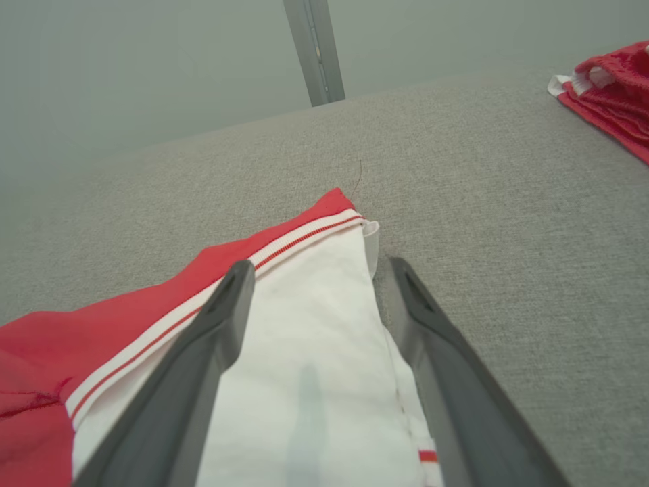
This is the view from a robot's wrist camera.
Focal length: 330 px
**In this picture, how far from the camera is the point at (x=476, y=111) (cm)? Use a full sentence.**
Looking through the camera, the point at (x=476, y=111) is about 29.1 cm away.

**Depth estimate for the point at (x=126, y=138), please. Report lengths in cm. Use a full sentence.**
From where the picture was taken, the point at (x=126, y=138) is about 77.6 cm away.

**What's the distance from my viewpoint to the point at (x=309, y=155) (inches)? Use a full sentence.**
Measured from the camera, the point at (x=309, y=155) is 11.6 in away.

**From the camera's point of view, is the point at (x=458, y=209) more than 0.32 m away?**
no

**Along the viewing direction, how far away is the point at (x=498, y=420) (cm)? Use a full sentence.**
The depth of the point at (x=498, y=420) is 6.0 cm.

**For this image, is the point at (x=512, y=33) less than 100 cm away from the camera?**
yes

